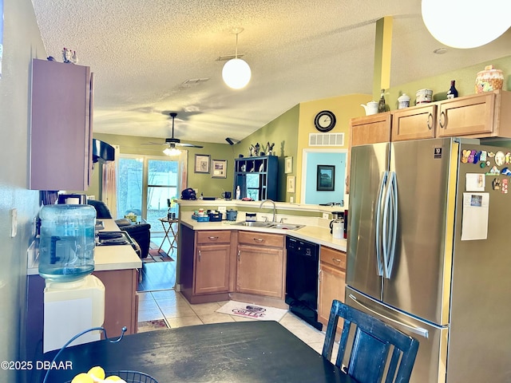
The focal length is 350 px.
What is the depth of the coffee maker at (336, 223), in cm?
337.3
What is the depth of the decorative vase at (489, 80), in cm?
226.4
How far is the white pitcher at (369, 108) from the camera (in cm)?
329.1
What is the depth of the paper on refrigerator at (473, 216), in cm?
206.6
